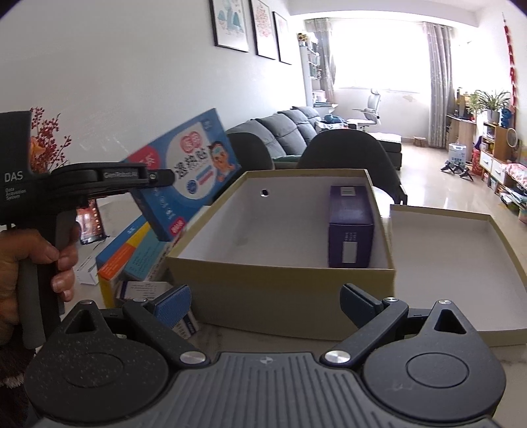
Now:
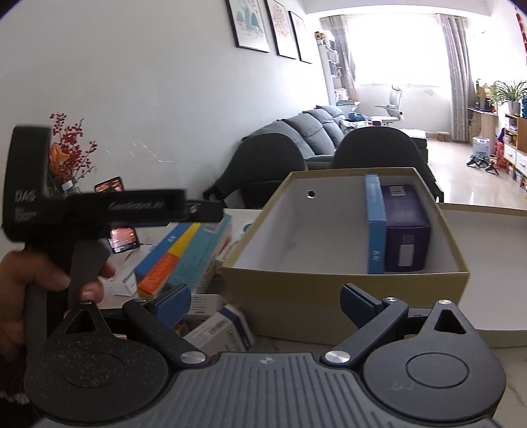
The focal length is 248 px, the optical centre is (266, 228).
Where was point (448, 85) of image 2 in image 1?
[428, 92]
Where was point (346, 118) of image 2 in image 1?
[322, 119]
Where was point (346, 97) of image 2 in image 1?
[324, 99]
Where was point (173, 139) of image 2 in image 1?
[145, 135]
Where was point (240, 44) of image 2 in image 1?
[219, 43]
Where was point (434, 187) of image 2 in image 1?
[398, 190]
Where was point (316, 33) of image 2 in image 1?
[299, 34]
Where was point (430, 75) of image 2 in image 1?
[410, 81]
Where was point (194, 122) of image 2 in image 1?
[167, 119]
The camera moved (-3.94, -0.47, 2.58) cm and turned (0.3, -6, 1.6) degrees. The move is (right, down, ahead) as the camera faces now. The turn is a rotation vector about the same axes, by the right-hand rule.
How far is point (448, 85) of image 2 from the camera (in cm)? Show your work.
In image 1: (428, 92)
Lens distortion: too large to triangulate
Depth by eye ~ 286.4 cm
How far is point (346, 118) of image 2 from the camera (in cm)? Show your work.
In image 1: (322, 119)
Lens distortion: too large to triangulate
Depth by eye ~ 304.3 cm
